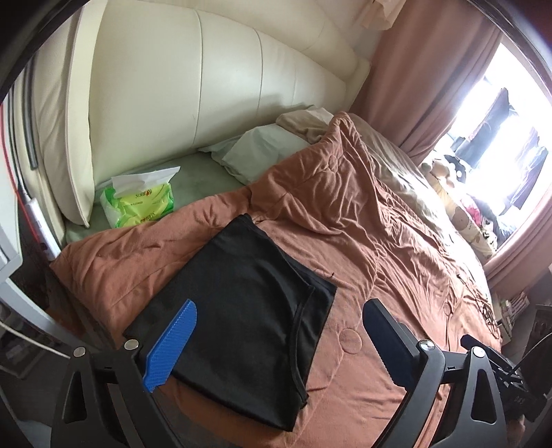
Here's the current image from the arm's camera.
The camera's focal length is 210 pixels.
<question>Distance, the green tissue pack seen at (141, 203) to the rust-brown quilt seen at (362, 214)? Answer in cm.</question>
<answer>57.3</answer>
<question>What's the depth to the green tissue pack seen at (141, 203)? Answer in cm.</question>
<answer>31.9</answer>
<question>Work out how far the rust-brown quilt seen at (362, 214) is from the camera's viewpoint. Answer in cm.</question>
<answer>59.9</answer>
<question>Along the camera's depth axis, how much farther is the surface at (335, 129) than the surface at (293, 271)? Answer in cm.</question>
<answer>16.4</answer>
<question>How far off is the surface at (424, 123) from whoever took this picture? Answer in cm.</question>
<answer>102.5</answer>
